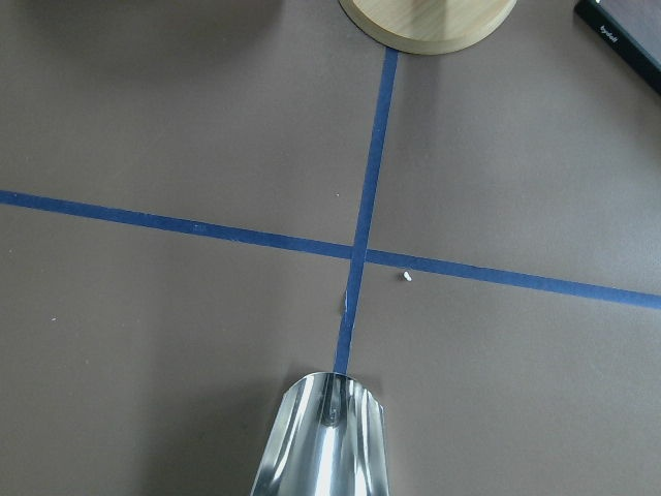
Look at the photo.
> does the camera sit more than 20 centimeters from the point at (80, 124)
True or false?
true
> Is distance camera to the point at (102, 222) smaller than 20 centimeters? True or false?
false
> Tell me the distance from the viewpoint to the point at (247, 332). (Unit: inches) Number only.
13.9
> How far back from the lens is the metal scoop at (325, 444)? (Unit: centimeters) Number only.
33.0
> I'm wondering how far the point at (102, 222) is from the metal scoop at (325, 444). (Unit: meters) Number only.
0.228
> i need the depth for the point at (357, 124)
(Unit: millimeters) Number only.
360
